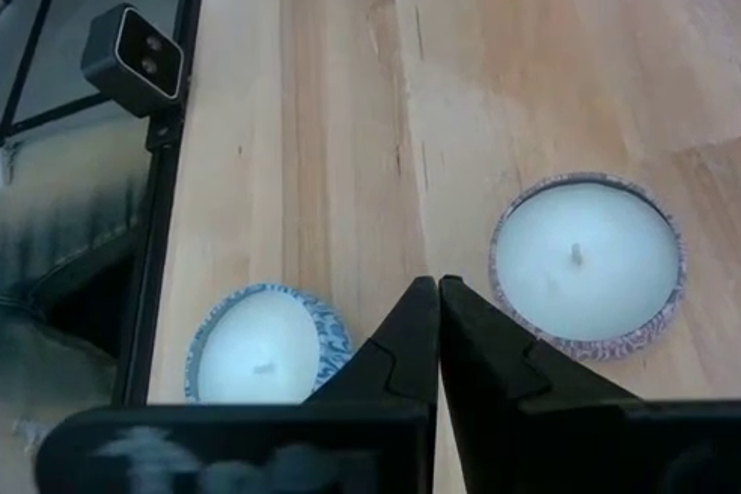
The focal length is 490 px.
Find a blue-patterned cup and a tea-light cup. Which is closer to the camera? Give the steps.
Blue-patterned cup: at (270, 348), depth ≈ 18.3 cm
Tea-light cup: at (588, 255), depth ≈ 16.1 cm
Depths: 16.1 < 18.3
Answer: tea-light cup
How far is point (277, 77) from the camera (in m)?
0.287
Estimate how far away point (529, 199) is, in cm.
17.1
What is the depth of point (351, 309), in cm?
21.3
